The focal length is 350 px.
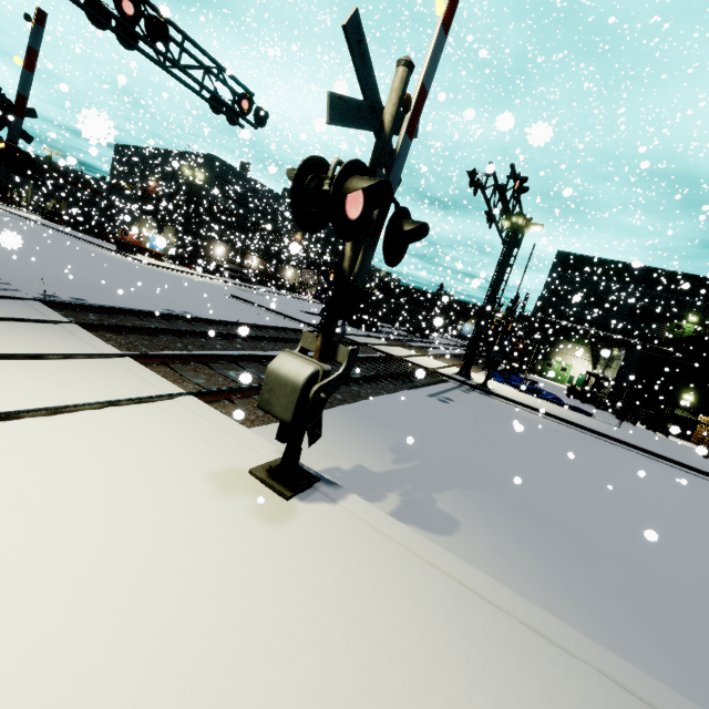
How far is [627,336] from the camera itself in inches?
1553

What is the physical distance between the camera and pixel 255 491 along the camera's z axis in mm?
4250

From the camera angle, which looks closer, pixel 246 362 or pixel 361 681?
pixel 361 681

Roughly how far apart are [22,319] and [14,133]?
661 centimetres

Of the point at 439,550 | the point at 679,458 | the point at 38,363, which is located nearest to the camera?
the point at 439,550

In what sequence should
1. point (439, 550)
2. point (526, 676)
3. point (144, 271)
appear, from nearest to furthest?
point (526, 676), point (439, 550), point (144, 271)

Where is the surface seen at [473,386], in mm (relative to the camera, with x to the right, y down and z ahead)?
(6309, 1673, 18781)

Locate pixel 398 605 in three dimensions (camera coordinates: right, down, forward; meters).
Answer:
(0.40, 2.29, 3.24)

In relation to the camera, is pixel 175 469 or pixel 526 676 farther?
pixel 175 469

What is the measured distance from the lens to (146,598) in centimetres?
261

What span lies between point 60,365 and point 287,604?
5759mm

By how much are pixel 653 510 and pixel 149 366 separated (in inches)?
487

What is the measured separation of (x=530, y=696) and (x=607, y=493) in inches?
314

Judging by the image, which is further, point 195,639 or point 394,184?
point 394,184

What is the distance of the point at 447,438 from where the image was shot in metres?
9.38

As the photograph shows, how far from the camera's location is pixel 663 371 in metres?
25.6

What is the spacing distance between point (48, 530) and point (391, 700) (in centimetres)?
296

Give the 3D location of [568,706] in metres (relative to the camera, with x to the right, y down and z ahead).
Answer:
(1.68, 2.76, 2.78)

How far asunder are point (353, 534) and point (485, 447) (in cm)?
670

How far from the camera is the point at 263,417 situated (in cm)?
703

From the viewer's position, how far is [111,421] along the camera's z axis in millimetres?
4793

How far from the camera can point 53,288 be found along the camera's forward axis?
1264 cm

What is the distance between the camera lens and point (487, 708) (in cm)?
257
